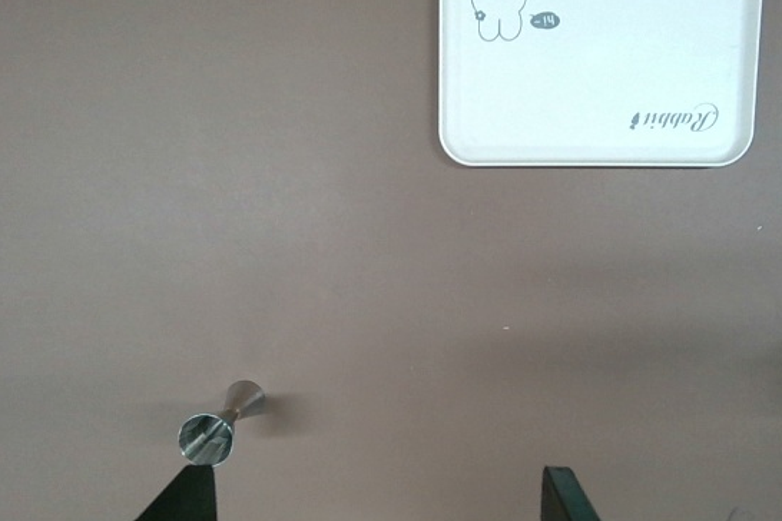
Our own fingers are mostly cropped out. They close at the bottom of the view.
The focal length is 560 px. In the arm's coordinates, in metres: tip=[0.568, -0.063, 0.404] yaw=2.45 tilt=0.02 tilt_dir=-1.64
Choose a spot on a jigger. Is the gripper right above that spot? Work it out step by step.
Jigger: at (206, 434)
Spot straight below the gripper: (409, 320)
Error right in the image ≈ -0.176 m
Error up in the image ≈ -0.084 m
Image right, in the arm's axes = (cos(yaw), sin(yaw)) = (cos(2.45), sin(2.45)) = (-0.770, 0.638)
Image up, in the arm's axes = (-sin(yaw), cos(yaw)) = (-0.638, -0.770)
Move = error right × image right + error up × image up = -0.176 × (-0.770, 0.638) + (-0.084) × (-0.638, -0.770) = (0.189, -0.048) m
New position = tip + move = (0.568, -0.063) + (0.189, -0.048) = (0.757, -0.111) m
Length of the move = √(0.189² + (-0.048)²) = 0.195 m
Lined up (within 0.02 m)? 0.195 ≥ 0.02, so no
